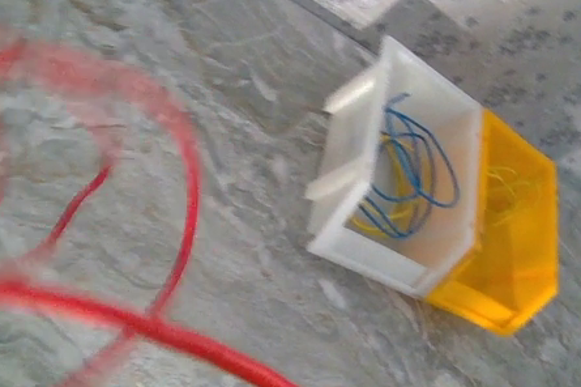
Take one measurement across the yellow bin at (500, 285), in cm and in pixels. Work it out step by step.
Actual span ~ 18.3 cm
Edge pixels: (482, 325), (536, 151)
Apparent span = sqrt((536 - 482)**2 + (325 - 151)**2) = 182 px
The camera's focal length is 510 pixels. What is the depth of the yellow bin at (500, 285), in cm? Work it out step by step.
Distance from the camera = focal length * actual span / apparent span = 510 * 18.3 / 182 = 51.3 cm
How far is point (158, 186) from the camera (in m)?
0.36
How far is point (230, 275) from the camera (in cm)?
37.4
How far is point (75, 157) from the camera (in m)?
0.33
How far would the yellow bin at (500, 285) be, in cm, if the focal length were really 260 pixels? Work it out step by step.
Distance from the camera = focal length * actual span / apparent span = 260 * 18.3 / 182 = 26.1 cm
